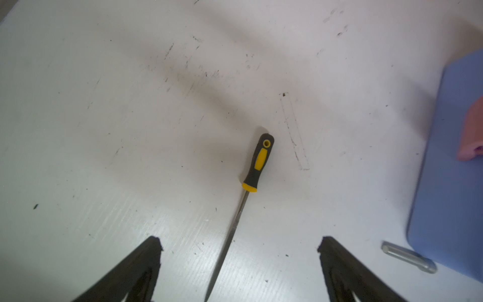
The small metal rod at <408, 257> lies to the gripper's right.
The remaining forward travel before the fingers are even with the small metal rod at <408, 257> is 6.3 centimeters.
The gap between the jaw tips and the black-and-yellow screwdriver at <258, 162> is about 9.3 centimeters.
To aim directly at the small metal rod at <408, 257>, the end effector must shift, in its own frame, down.
